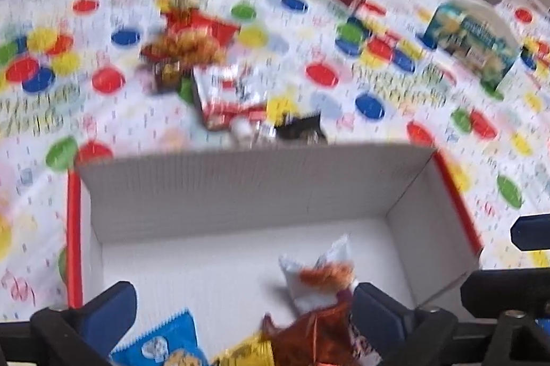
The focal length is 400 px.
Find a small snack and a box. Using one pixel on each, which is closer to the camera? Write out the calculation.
Small snack: at (321, 285), depth: about 28.9 cm
Box: at (194, 228), depth: about 32.6 cm
Comparison: 28.9 < 32.6
Closer: small snack
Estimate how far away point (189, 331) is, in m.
0.275
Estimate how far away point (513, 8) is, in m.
0.717
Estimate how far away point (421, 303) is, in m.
0.327
